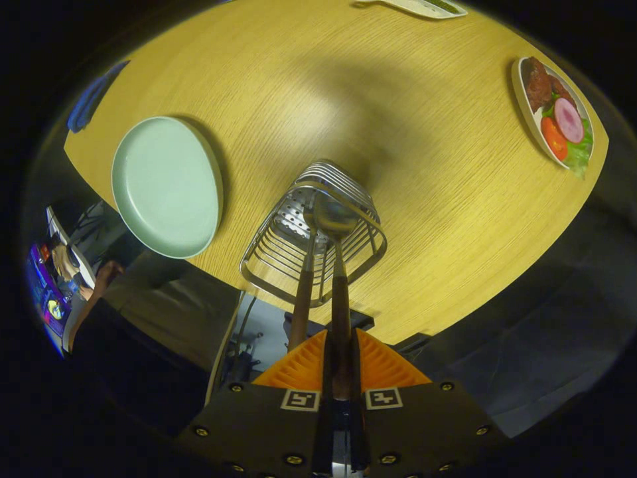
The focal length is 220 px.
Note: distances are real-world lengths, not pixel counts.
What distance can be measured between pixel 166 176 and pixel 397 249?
323 millimetres

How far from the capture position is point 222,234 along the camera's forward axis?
0.276 metres

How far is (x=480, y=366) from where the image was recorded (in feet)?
1.263

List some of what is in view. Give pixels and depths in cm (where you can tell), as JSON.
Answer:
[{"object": "empty plate", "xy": [166, 186], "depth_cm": 23.4}, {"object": "wire cutlery holder", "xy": [292, 215]}, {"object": "spoon", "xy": [338, 265]}]

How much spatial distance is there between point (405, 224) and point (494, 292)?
0.255 metres

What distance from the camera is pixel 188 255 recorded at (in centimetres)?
26.8

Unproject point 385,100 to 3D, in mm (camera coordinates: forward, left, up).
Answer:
(164, -59, 157)

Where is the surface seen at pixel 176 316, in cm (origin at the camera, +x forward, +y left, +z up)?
(37.7, 32.0, -18.7)

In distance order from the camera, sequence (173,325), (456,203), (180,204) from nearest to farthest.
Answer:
(456,203) → (180,204) → (173,325)

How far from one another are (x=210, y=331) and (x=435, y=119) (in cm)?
58.6

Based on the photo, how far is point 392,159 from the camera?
199 mm

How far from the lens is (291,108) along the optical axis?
0.594 ft

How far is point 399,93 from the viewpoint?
0.513 ft

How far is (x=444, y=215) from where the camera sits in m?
0.225

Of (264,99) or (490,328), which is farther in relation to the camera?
(490,328)

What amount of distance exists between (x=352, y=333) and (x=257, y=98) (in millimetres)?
259

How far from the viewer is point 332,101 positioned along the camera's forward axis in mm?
173

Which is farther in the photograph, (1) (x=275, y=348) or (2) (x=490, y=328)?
(1) (x=275, y=348)
